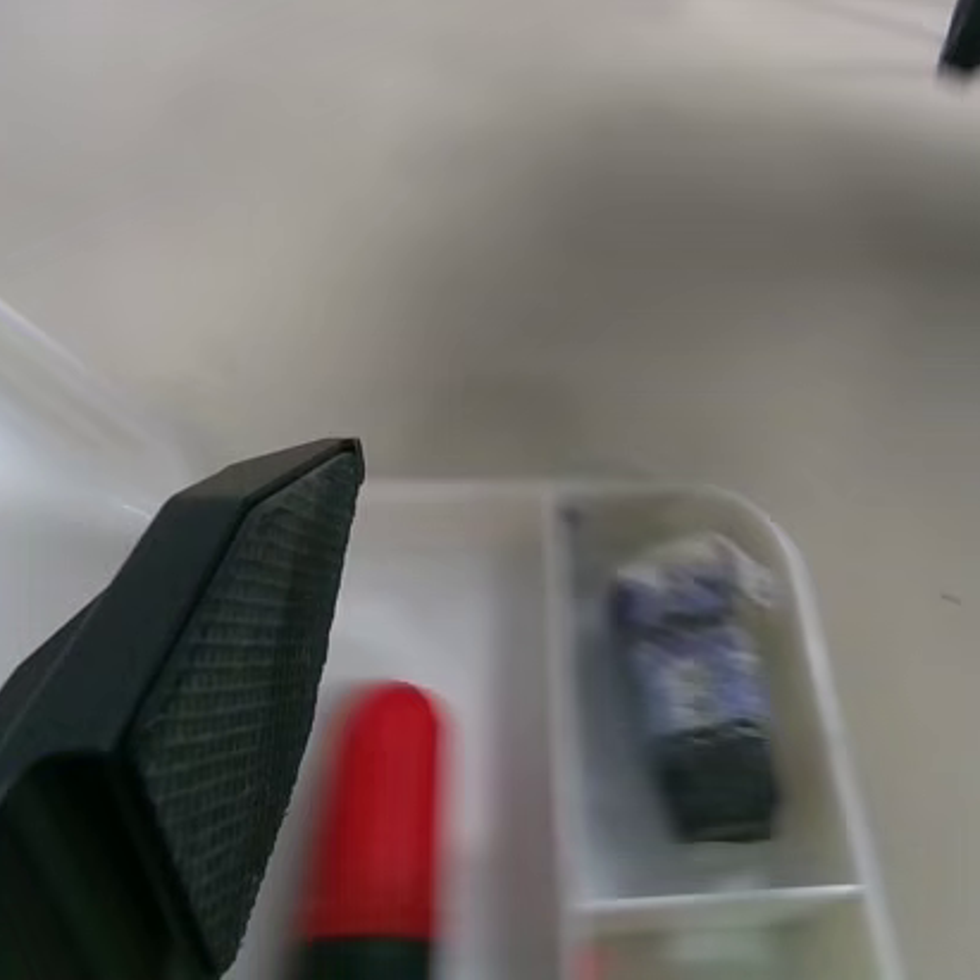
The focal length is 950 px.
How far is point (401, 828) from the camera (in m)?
0.131
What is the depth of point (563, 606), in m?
0.164
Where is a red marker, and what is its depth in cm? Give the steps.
Pixel: (370, 890)
Edge pixels: (320, 829), (436, 835)
Apparent size = √((436 - 320)² + (835 - 829)²) = 116 px
Real size ≈ 1.6 cm
Distance = focal length · real size / apparent size = 950 · 1.6 / 116 = 13.1 cm
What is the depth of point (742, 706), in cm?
14.6
